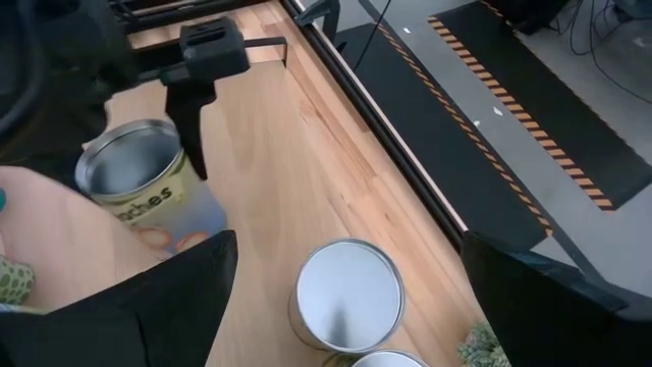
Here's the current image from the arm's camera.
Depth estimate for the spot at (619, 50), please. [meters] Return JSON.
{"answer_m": 2.174}
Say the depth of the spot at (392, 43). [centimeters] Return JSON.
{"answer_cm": 190.4}
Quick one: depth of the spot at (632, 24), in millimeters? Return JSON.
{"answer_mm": 2280}
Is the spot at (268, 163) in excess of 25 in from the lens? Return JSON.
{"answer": false}
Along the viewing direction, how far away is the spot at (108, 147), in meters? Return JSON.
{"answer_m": 0.220}
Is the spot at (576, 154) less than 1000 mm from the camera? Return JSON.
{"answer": false}
